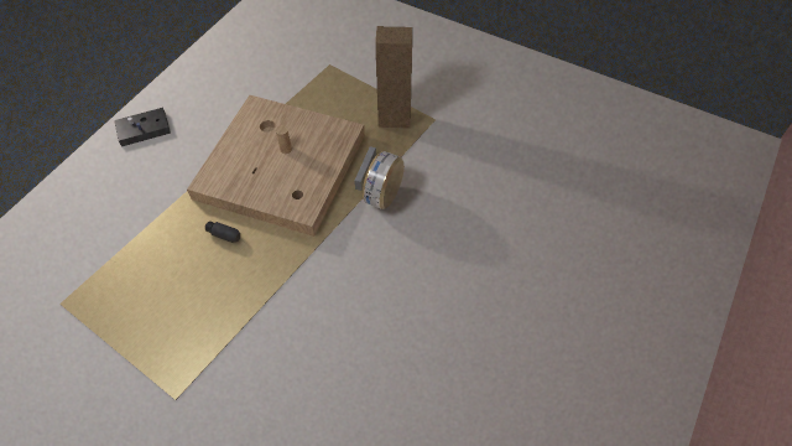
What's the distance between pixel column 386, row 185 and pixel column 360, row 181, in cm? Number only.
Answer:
7.4
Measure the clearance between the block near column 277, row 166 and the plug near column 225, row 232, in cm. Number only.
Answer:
3.2
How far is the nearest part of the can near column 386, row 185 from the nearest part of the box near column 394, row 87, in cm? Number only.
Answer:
10.1
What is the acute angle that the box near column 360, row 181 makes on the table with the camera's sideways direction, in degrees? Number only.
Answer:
72
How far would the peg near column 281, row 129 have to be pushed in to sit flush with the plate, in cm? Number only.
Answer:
4.7
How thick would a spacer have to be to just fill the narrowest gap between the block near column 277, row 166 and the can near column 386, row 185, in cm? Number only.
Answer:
5.4
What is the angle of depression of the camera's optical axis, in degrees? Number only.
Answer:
56
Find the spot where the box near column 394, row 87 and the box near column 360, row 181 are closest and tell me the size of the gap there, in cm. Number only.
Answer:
6.4
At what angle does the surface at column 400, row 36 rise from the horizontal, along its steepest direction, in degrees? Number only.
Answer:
1
